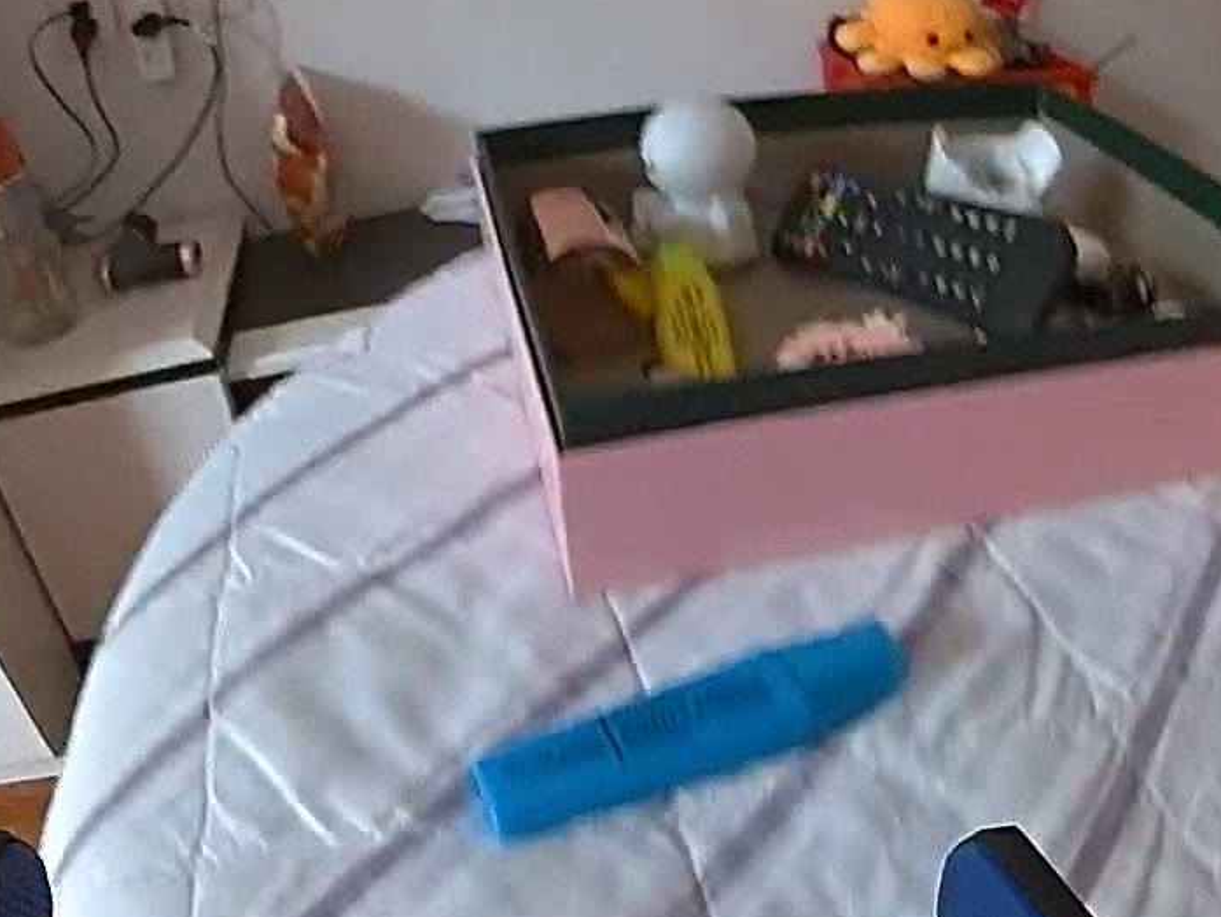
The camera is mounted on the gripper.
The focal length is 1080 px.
In this photo, the way the remote must go, left or right, to reach the blue marker-shaped case at (x=691, y=728) is left.
the remote is the destination; in depth from the camera, the blue marker-shaped case at (x=691, y=728) goes farther
In the photo, the pink box at (x=950, y=445) appears, relative to the blue marker-shaped case at (x=691, y=728), more to the right.
The vertical direction in the picture that takes the remote to the blue marker-shaped case at (x=691, y=728) is down.
In image terms, the vertical direction the blue marker-shaped case at (x=691, y=728) must move to reach the pink box at (x=950, y=445) is up.
